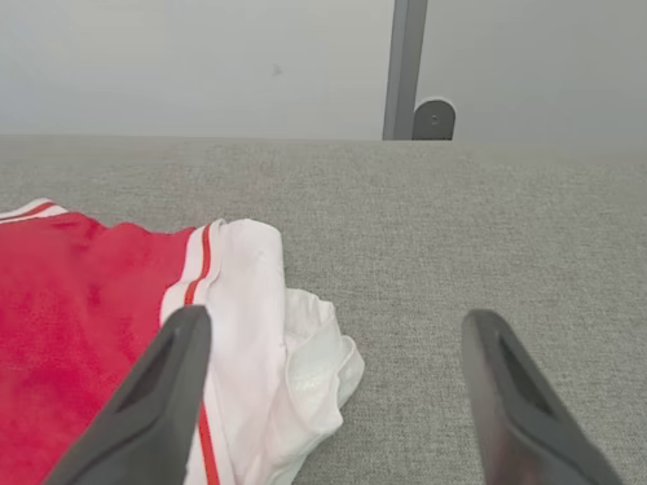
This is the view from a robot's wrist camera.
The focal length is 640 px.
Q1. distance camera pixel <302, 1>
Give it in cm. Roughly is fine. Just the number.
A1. 52

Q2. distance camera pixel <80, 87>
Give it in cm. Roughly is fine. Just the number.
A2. 56

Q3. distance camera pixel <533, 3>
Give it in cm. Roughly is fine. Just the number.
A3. 59

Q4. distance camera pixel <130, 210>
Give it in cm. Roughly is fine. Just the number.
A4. 32

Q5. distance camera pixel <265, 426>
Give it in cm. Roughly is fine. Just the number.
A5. 20

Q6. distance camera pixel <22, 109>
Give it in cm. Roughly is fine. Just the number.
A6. 57

